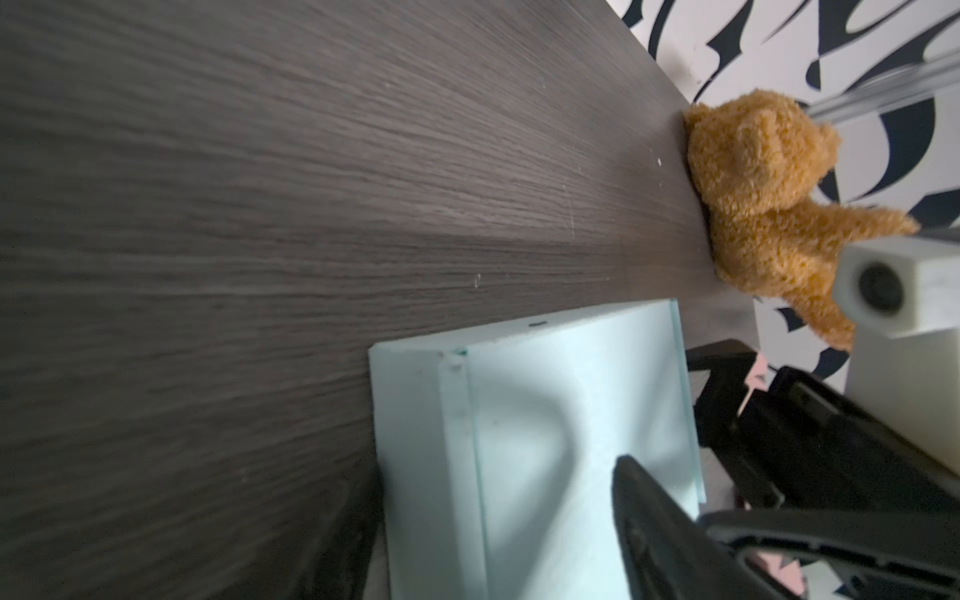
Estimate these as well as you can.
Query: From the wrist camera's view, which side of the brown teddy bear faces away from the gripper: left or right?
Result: right
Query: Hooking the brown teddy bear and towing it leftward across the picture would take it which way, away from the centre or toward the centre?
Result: toward the centre
